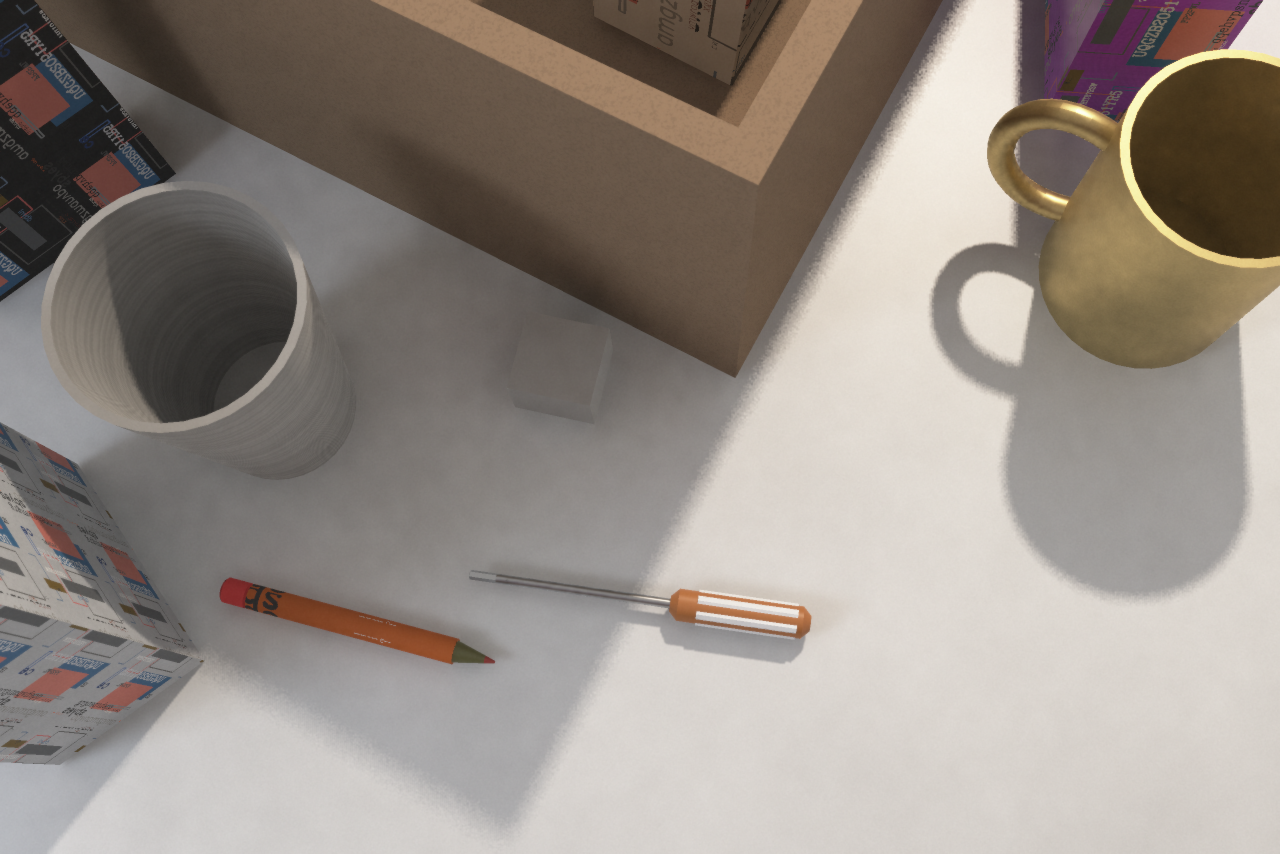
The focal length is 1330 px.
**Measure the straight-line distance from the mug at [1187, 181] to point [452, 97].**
Straight line: 11.4 inches.

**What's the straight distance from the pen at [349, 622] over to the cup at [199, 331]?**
roughly 4.8 inches

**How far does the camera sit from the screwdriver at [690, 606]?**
It's roughly 18.9 inches from the lens.

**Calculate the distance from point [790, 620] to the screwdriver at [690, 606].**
Estimated: 1.4 inches.

